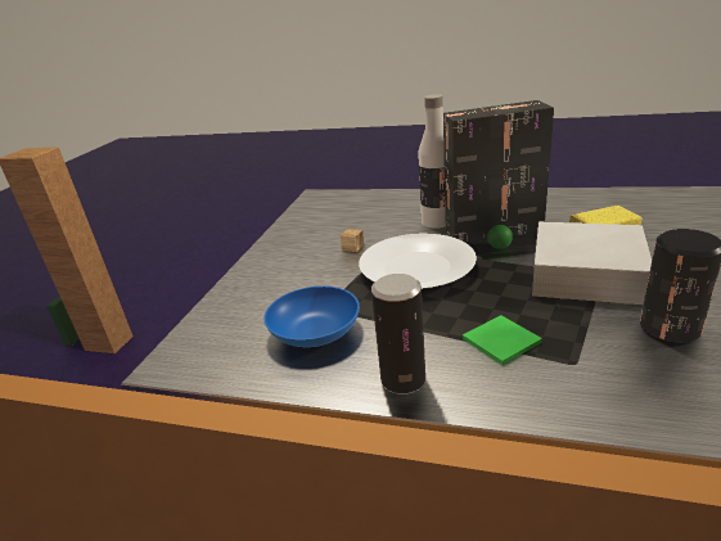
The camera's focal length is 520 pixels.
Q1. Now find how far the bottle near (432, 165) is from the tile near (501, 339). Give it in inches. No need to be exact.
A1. My estimate is 15 inches.

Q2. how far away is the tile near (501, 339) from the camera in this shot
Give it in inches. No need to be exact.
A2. 26 inches or so.

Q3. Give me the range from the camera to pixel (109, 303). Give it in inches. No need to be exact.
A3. Depth: 88 inches.

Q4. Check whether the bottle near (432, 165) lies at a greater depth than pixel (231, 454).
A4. yes

